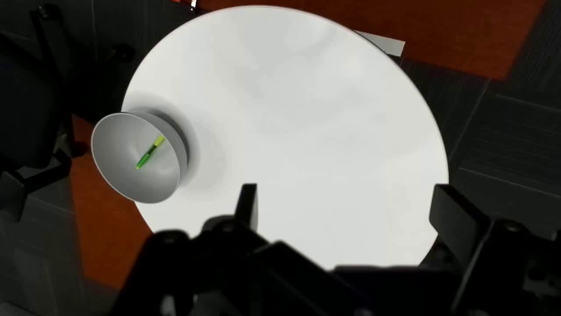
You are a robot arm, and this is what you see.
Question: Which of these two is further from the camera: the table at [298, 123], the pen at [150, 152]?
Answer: the pen

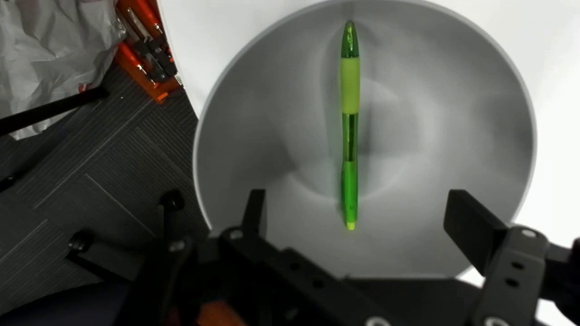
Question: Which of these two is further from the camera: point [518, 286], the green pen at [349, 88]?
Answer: the green pen at [349, 88]

